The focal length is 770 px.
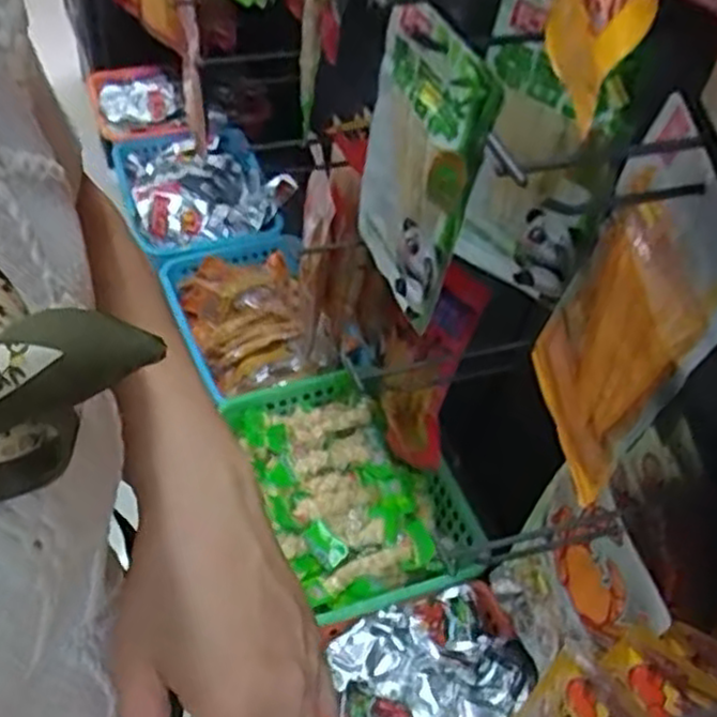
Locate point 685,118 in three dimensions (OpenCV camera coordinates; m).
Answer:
(0.197, -0.142, 0.530)

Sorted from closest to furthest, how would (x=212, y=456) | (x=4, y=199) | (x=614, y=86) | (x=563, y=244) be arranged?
1. (x=4, y=199)
2. (x=212, y=456)
3. (x=614, y=86)
4. (x=563, y=244)

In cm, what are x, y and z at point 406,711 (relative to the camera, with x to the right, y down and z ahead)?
(5.9, 43.5, 91.1)

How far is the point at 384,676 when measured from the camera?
945 millimetres

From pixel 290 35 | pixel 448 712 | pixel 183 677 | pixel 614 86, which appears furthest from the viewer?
pixel 290 35

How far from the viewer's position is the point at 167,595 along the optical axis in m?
0.25

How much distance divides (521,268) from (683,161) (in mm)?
249

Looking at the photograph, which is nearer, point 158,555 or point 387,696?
point 158,555

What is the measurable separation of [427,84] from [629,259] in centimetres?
19.1

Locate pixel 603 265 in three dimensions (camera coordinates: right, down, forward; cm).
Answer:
(17.7, -6.3, 61.3)

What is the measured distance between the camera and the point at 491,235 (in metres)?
0.75

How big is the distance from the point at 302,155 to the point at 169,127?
0.83 m

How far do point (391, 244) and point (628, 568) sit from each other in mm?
345

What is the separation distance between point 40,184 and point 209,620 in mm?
145

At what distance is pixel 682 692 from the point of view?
61.5cm

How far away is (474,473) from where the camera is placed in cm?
153.8

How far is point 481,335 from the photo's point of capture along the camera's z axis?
0.87 meters

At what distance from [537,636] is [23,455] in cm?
76.2

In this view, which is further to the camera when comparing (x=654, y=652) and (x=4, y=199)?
(x=654, y=652)

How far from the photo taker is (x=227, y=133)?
1660 millimetres

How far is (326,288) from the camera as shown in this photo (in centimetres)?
105.7

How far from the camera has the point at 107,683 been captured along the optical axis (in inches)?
10.75

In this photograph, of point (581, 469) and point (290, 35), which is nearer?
point (581, 469)
